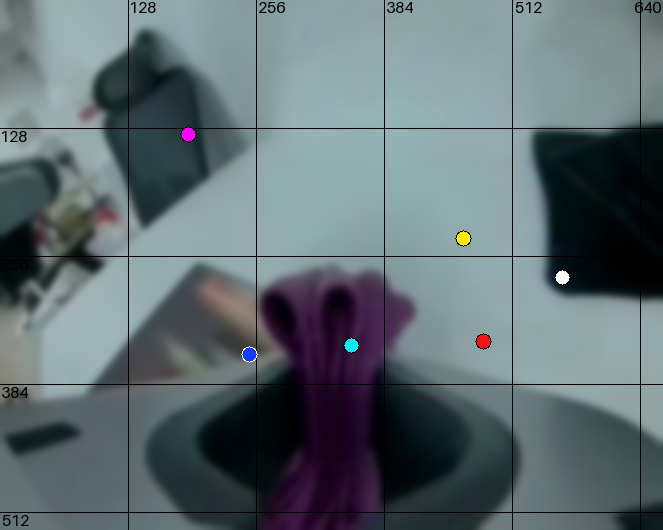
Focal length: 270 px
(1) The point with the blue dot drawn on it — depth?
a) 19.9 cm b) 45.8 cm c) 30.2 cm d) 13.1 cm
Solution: a)
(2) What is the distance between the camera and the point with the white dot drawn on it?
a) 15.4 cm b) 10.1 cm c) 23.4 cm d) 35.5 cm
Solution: a)
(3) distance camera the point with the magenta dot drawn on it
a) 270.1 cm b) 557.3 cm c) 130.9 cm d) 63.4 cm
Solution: d)
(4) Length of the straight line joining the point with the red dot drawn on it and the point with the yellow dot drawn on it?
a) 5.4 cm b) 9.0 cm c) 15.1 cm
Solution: b)
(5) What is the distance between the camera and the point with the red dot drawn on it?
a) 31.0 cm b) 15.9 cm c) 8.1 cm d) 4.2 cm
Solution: b)
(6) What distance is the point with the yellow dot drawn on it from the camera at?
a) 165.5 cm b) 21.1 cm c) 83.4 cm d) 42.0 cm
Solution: b)
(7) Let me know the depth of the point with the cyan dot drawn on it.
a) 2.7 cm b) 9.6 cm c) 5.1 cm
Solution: b)
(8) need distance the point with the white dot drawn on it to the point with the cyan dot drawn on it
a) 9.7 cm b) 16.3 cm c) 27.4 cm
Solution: b)
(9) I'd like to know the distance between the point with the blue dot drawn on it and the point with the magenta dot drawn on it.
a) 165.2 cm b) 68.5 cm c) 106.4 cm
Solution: b)
